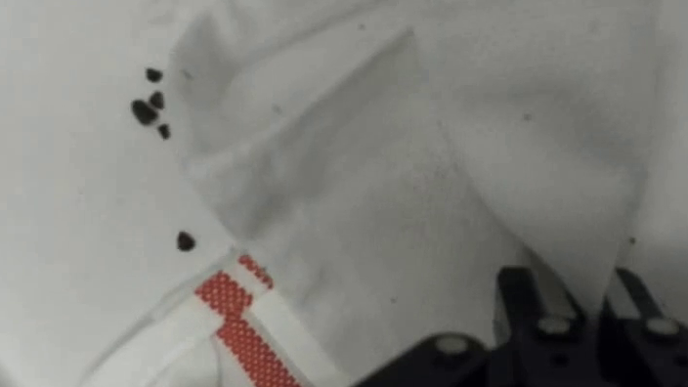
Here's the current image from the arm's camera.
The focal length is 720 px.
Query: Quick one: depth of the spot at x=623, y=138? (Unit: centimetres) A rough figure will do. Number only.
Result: 15
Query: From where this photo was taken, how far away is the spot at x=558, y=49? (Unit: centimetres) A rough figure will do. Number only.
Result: 16
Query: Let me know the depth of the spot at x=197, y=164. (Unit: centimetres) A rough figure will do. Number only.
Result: 20
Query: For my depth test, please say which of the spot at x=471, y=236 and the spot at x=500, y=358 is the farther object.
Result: spot at x=471, y=236
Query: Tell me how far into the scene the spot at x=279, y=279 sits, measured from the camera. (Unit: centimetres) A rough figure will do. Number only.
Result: 20
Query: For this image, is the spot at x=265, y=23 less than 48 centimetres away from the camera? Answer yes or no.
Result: Yes.
